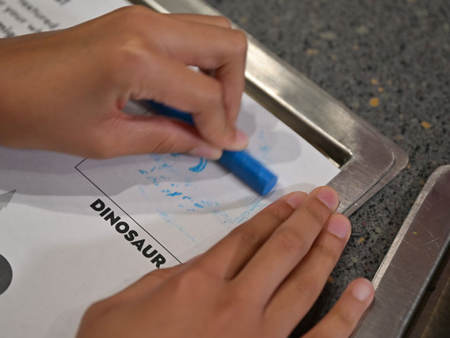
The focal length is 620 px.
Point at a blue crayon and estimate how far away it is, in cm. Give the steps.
Location: (230, 157)
Opposite edges: (148, 101), (272, 187)
Span in the image = √((272 − 148)² + (187 − 101)²) = 151 px
Real span ≈ 7.0 cm
Depth = focal length × real span ÷ span in the image = 620 × 7.0 ÷ 151 = 28.7 cm
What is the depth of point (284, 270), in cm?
25.0
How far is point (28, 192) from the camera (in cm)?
28.3
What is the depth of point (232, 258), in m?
0.252
